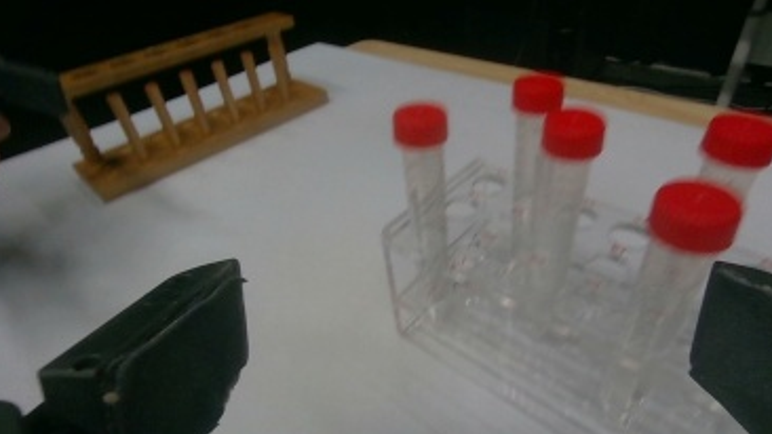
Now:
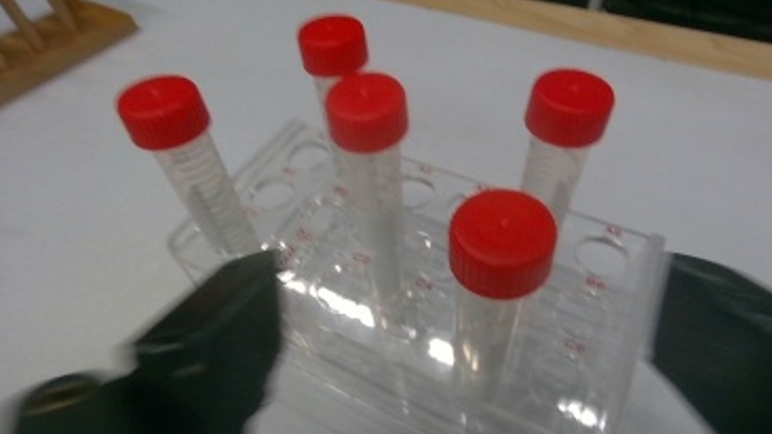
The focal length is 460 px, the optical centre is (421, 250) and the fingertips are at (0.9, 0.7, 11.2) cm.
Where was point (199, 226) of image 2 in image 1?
[412, 218]
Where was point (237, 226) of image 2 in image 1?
[433, 226]
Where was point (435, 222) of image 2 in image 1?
[588, 250]
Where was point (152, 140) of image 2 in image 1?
[411, 141]
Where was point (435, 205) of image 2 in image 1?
[596, 231]
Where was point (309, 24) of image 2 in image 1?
[521, 79]
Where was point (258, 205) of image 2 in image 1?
[450, 214]
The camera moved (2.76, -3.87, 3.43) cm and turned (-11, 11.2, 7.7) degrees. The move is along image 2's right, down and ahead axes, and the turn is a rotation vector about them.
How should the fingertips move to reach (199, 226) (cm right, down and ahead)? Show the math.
Same point in image 1: (412, 218)
Lens distortion: small
Corrected for the turn = (412, 218) rotated by (11, -11.2, -7.7) degrees = (308, 133)
Shift in x = 308 - 199 = 109 px
Pixels from centre = 308 - 421 = -113 px
Depth = (focal length * move right - pixels from centre * move ahead) / shift = (460 * 2.76 - (-113) * 3.43) / 109 = (1269.6 - (-387.59)) / 109 = 1657.19 / 109 = 15.2 cm
Right of the camera = (x - centre x) * depth / focal length = (199 - 421) * 15.2 / 460 = -7.3 cm
Down from the camera = (y - centre y) * depth / focal length = (226 - 250) * 15.2 / 460 = -0.8 cm
From the fingertips = (right, down, depth) - fingertips = (-7.3, -0.8, 15.2) - (0.9, 0.7, 11.2) = (-8.2, -1.5, 4.0) cm
Between the fingers? no
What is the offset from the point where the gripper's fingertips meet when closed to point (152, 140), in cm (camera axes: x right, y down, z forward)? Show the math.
Same point in image 1: (411, 141)
Lens distortion: small
Corrected for the turn = (411, 141) rotated by (11, -11.2, -7.7) degrees = (293, 46)
Shift in x = 293 - 152 = 141 px
Pixels from centre = 293 - 421 = -128 px
Depth = (focal length * move right - pixels from centre * move ahead) / shift = (460 * 2.76 - (-128) * 3.43) / 141 = (1269.6 - (-439.04)) / 141 = 1708.64 / 141 = 12.1 cm
Right of the camera = (x - centre x) * depth / focal length = (152 - 421) * 12.1 / 460 = -7.1 cm
Down from the camera = (y - centre y) * depth / focal length = (140 - 250) * 12.1 / 460 = -2.9 cm
From the fingertips = (right, down, depth) - fingertips = (-7.1, -2.9, 12.1) - (0.9, 0.7, 11.2) = (-8.0, -3.6, 0.9) cm
Between the fingers? no
